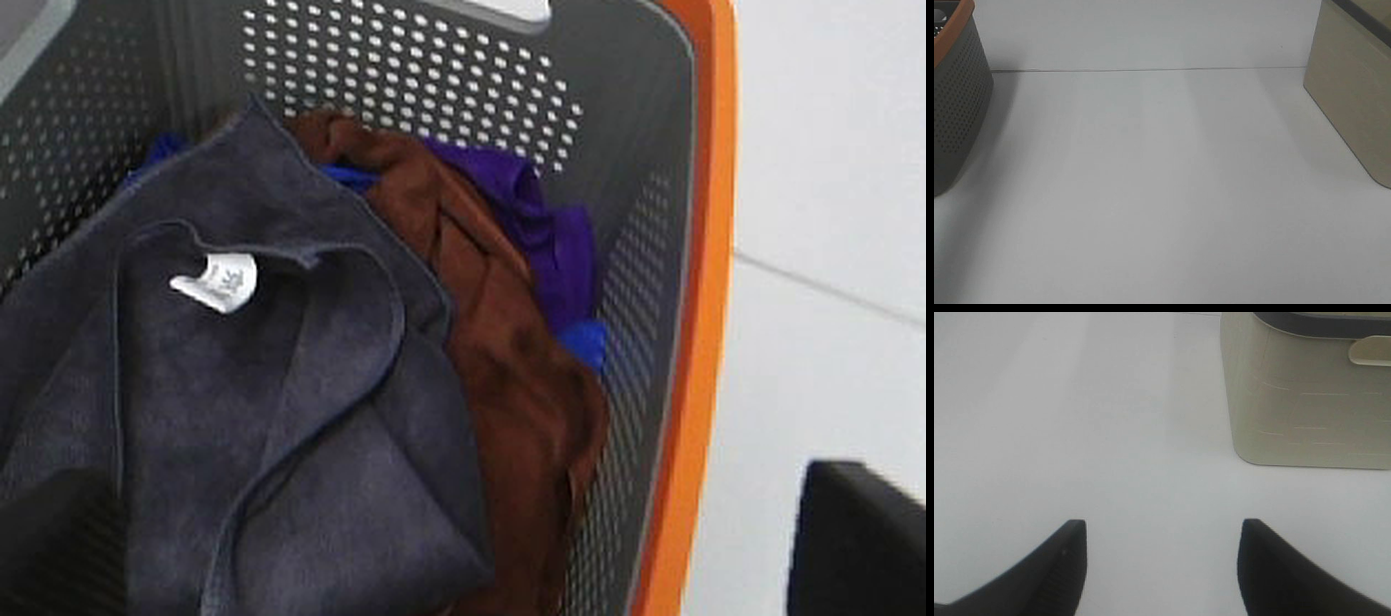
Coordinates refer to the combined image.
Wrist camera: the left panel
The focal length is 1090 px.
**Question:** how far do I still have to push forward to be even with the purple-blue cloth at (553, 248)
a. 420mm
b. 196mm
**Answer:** a.

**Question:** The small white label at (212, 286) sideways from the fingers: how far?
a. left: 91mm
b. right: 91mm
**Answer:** a.

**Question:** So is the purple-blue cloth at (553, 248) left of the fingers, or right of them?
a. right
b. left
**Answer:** a.

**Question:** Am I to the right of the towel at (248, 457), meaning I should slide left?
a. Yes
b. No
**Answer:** a.

